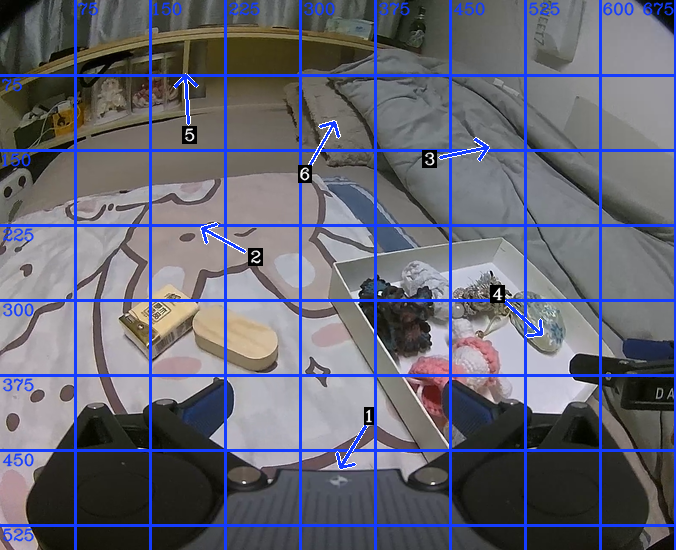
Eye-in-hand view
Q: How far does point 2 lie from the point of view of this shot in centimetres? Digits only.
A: 43.2
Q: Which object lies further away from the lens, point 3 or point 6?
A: point 6
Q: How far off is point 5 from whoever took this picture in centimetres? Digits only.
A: 76.2
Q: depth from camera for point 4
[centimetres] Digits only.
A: 34.9
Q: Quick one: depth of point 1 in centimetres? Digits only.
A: 22.4
